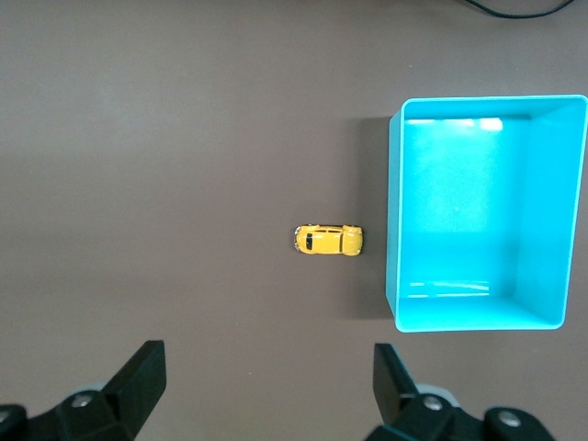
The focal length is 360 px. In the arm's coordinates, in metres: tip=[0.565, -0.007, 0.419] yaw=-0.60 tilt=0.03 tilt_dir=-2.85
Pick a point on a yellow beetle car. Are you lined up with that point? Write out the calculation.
Yellow beetle car: pixel (313, 239)
Going straight down, the gripper lands at: (292, 221)
Gap right in the picture ~ 0.033 m
Gap up in the picture ~ -0.022 m
Picture right, in the arm's axes = (cos(yaw), sin(yaw)) = (cos(-0.60), sin(-0.60)) = (0.825, -0.565)
Picture up, in the arm's axes = (-sin(yaw), cos(yaw)) = (0.565, 0.825)
Move = gap right * picture right + gap up * picture up = 0.033 * (0.825, -0.565) + (-0.022) * (0.565, 0.825) = (0.015, -0.037) m
Target = tip + move = (0.565, -0.007) + (0.015, -0.037) = (0.580, -0.044) m
Distance to move = sqrt(0.015**2 + (-0.037)**2) = 0.040 m
Lined up (within 0.02 m)? 0.040 >= 0.02, so no
